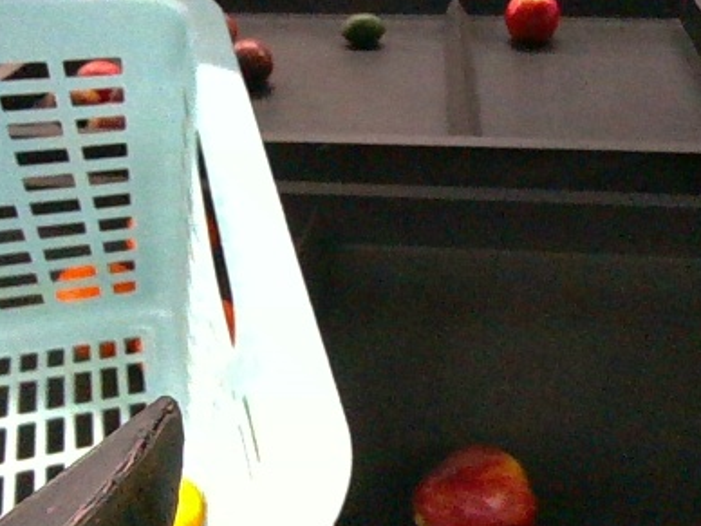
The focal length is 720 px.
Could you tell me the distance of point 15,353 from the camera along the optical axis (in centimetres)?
41.9

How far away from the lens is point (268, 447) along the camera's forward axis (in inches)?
7.01

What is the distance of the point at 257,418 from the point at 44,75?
23.9cm

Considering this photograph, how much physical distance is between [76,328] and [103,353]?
0.021 m

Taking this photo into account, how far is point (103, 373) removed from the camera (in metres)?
0.417

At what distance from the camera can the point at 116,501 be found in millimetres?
82

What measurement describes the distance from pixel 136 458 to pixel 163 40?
0.965ft

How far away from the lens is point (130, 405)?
15.73 inches

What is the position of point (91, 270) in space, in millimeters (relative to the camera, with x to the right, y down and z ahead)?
(-146, 4, 422)

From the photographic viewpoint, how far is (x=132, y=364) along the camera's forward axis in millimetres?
420

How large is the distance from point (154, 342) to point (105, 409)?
0.049 m

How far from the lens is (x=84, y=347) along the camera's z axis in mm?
430

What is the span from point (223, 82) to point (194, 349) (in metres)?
0.143

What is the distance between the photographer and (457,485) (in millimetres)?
495

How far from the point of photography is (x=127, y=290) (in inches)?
17.10

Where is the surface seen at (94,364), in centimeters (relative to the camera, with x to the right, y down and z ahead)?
(-14.3, 5.7, 41.7)

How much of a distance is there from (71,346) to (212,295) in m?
0.159

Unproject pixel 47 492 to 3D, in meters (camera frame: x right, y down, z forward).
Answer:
(-0.033, 0.025, 0.081)
